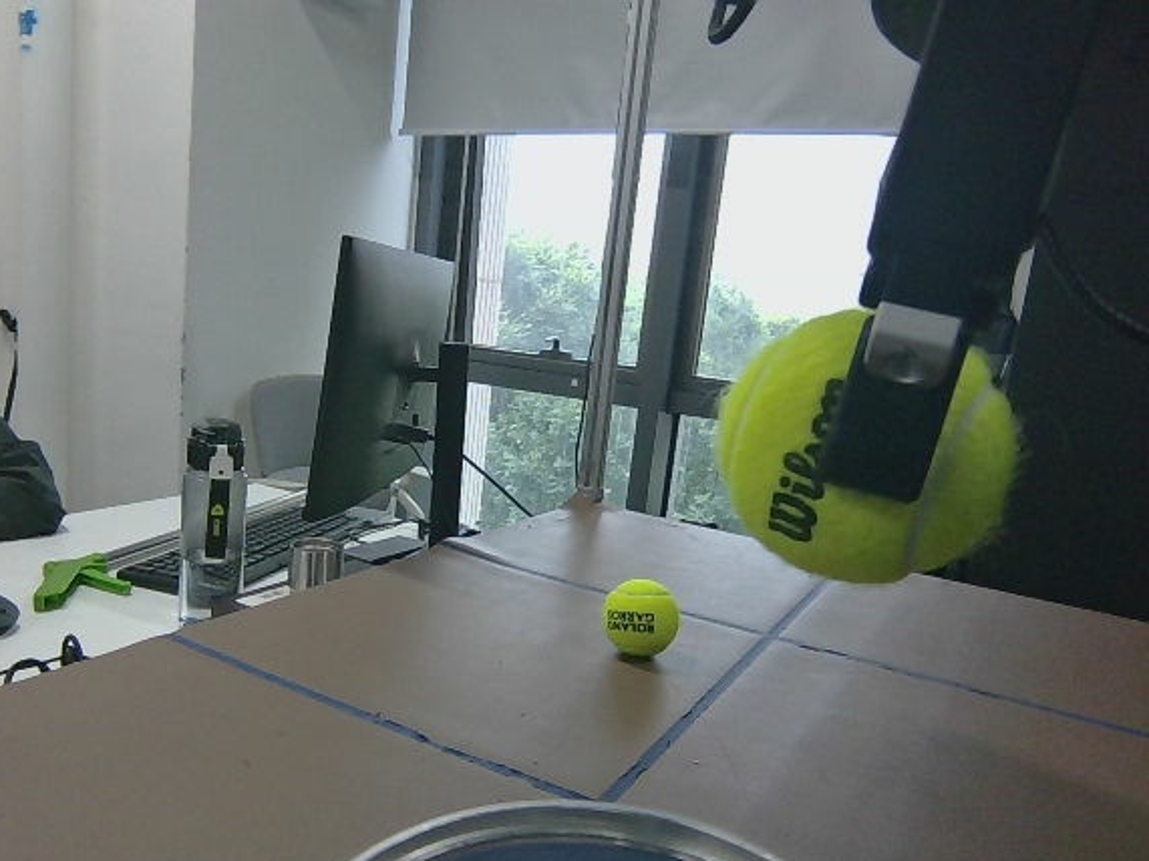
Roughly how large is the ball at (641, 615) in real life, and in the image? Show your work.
Physical size ~ 6.6 cm
Edges: (641, 580), (641, 656)
Size in the image = 656 - 580 = 76 px
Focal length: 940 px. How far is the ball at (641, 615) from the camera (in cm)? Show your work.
Distance = focal length * physical size / size in the image = 940 * 6.6 / 76 = 81.6 cm
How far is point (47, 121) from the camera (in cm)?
231.8
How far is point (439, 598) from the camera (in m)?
0.931
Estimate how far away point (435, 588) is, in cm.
95.8
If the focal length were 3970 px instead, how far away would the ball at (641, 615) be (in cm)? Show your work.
Distance = focal length * physical size / size in the image = 3970 * 6.6 / 76 = 344.8 cm
